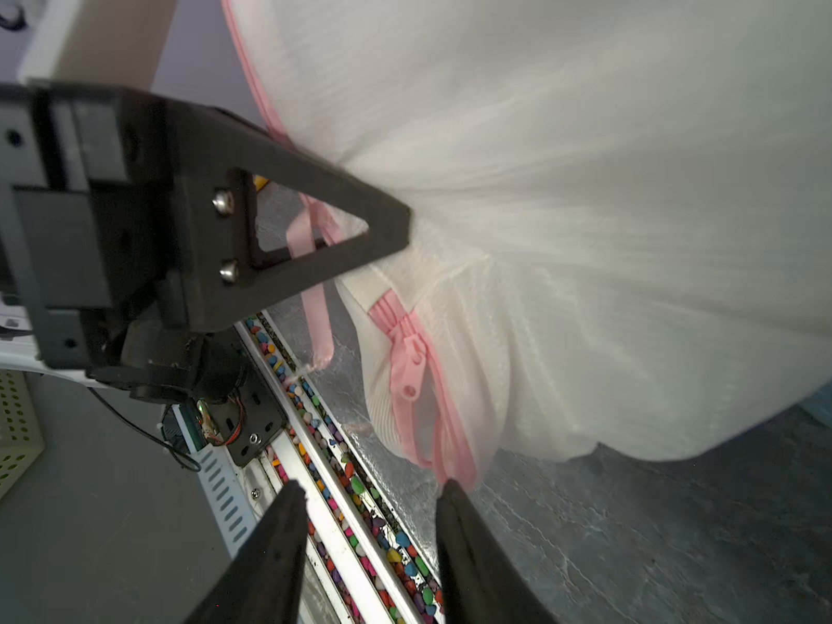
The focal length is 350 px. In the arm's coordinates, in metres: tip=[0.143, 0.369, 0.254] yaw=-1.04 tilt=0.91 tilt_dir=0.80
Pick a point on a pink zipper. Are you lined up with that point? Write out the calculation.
Pink zipper: pixel (411, 350)
Going straight down, the gripper lands at: (457, 476)
Offset right in the picture ≈ 0.008 m (as if seen from straight overhead; perspective puts the point's pixel left of the landing spot)
Offset up in the picture ≈ 0.047 m
Picture right, in the arm's axes = (cos(yaw), sin(yaw)) = (cos(-1.04), sin(-1.04)) = (0.506, -0.862)
Picture up, in the arm's axes = (-sin(yaw), cos(yaw)) = (0.862, 0.506)
Move = offset right × picture right + offset up × picture up = 0.008 × (0.506, -0.862) + 0.047 × (0.862, 0.506) = (0.045, 0.017) m
New position = tip + move = (0.143, 0.369) + (0.045, 0.017) = (0.188, 0.386) m
Length of the move = √(0.045² + 0.017²) = 0.048 m
Lined up (within 0.02 m)? 0.048 ≥ 0.02, so no
